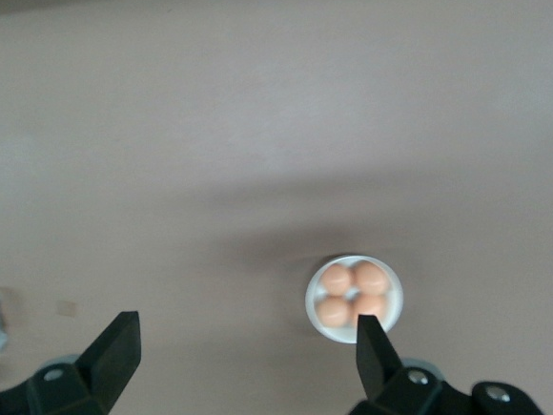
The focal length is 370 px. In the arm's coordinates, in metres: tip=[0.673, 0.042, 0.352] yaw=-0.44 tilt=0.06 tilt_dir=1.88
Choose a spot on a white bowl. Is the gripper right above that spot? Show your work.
White bowl: at (344, 334)
Where the gripper would land: (275, 210)
Error right in the image ≈ 0.091 m
Error up in the image ≈ -0.162 m
Image right, in the arm's axes = (cos(yaw), sin(yaw)) = (cos(-0.44), sin(-0.44)) = (0.905, -0.426)
Image up, in the arm's axes = (-sin(yaw), cos(yaw)) = (0.426, 0.905)
Move = error right × image right + error up × image up = 0.091 × (0.905, -0.426) + (-0.162) × (0.426, 0.905) = (0.013, -0.185) m
New position = tip + move = (0.673, 0.042) + (0.013, -0.185) = (0.686, -0.143) m
Length of the move = √(0.013² + (-0.185)²) = 0.185 m
Lined up (within 0.02 m)? 0.185 ≥ 0.02, so no
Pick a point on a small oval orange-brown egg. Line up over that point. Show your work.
Small oval orange-brown egg: at (334, 310)
Where the gripper would land: (275, 210)
Error right in the image ≈ 0.076 m
Error up in the image ≈ -0.126 m
Image right, in the arm's axes = (cos(yaw), sin(yaw)) = (cos(-0.44), sin(-0.44)) = (0.905, -0.426)
Image up, in the arm's axes = (-sin(yaw), cos(yaw)) = (0.426, 0.905)
Move = error right × image right + error up × image up = 0.076 × (0.905, -0.426) + (-0.126) × (0.426, 0.905) = (0.015, -0.146) m
New position = tip + move = (0.673, 0.042) + (0.015, -0.146) = (0.688, -0.104) m
Length of the move = √(0.015² + (-0.146)²) = 0.147 m
Lined up before moving (within 0.02 m)? 0.147 ≥ 0.02, so no
